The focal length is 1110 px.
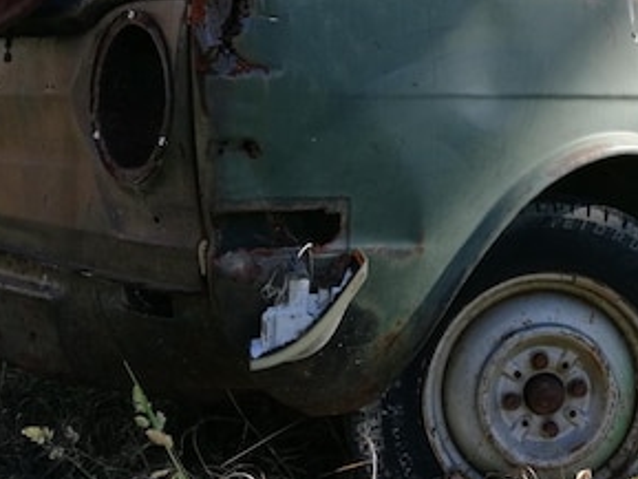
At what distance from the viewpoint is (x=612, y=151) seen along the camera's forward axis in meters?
2.40

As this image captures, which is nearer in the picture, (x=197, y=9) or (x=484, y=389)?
(x=197, y=9)

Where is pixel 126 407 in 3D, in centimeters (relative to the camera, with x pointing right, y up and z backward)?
(-52, -46, -323)

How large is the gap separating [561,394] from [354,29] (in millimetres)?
968

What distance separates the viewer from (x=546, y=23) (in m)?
2.33

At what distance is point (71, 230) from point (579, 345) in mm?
1147

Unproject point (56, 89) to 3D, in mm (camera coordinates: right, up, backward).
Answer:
(-562, 327, -2477)

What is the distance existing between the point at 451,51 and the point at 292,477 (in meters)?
1.09

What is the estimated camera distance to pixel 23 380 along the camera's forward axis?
3598mm

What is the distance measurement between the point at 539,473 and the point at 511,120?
2.66ft

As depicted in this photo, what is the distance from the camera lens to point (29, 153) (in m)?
2.60

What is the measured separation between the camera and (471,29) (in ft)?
7.34

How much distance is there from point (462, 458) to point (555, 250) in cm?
50

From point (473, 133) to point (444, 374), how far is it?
1.80 ft

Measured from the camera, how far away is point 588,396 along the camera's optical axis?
2.55 metres

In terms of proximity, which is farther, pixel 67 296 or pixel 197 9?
pixel 67 296

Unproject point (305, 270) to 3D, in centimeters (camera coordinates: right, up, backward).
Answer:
(-2, -6, -211)

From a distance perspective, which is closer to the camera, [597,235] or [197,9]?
[197,9]

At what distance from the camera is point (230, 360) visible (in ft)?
7.26

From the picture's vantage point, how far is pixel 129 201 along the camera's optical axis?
7.55ft

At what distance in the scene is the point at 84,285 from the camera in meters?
2.44
